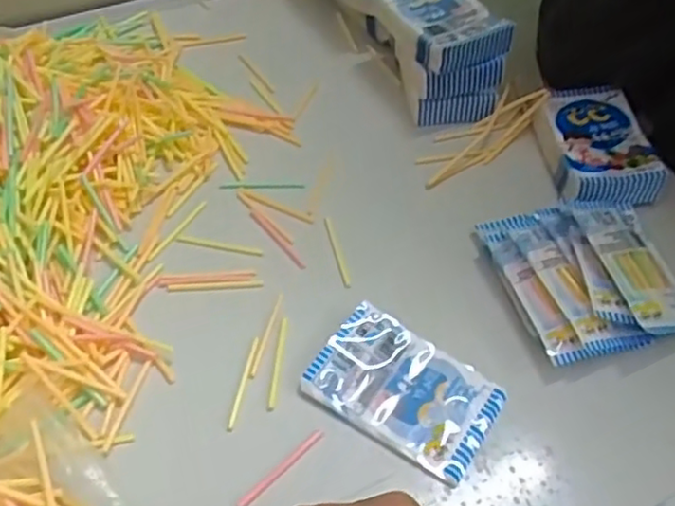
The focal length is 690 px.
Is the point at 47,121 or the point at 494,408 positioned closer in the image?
the point at 494,408

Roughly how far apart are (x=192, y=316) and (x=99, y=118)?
17.0 cm

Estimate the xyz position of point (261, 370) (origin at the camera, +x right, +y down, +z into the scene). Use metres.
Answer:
(-0.047, 0.072, 0.421)

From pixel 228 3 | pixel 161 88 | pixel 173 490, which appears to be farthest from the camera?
pixel 228 3

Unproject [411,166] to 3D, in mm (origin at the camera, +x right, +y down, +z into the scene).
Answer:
(58, -68, 534)

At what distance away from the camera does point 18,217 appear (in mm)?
456

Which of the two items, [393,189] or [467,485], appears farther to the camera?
[393,189]

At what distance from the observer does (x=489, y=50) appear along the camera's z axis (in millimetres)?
534

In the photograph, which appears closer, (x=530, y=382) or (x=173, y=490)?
(x=173, y=490)

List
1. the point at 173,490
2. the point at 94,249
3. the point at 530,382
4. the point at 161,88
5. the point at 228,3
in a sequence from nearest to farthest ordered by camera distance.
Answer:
the point at 173,490
the point at 530,382
the point at 94,249
the point at 161,88
the point at 228,3

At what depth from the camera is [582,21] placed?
0.525 m

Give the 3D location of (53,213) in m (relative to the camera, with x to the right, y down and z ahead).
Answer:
(-0.195, -0.027, 0.471)

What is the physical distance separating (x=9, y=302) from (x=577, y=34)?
1.485 ft

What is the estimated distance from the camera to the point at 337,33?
64.4 centimetres

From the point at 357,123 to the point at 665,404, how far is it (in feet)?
1.019

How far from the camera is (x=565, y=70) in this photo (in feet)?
1.861

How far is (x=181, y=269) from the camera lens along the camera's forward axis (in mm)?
468

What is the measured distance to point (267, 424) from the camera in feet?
1.317

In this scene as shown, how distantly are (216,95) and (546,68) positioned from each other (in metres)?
0.283

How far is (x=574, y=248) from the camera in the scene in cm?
45.2

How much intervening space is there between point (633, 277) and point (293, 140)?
276mm

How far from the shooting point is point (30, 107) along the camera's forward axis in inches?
19.80

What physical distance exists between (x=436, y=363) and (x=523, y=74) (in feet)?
1.044
